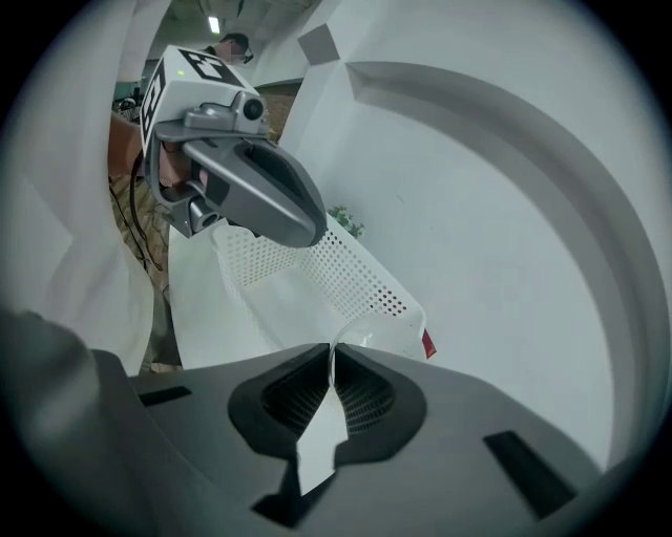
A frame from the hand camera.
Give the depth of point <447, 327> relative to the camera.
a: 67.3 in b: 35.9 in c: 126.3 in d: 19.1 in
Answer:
d: 19.1 in
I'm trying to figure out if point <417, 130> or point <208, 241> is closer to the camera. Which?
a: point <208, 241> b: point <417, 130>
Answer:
a: point <208, 241>
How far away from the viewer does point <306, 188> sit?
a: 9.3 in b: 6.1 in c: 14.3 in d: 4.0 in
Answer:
d: 4.0 in
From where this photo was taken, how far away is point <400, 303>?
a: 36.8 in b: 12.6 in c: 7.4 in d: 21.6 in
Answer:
b: 12.6 in
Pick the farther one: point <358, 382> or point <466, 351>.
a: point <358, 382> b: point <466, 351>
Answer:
b: point <466, 351>
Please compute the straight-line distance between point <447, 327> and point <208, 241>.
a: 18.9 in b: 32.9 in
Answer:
b: 32.9 in
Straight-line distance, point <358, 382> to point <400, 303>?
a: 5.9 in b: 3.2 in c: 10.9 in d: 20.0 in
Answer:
c: 10.9 in
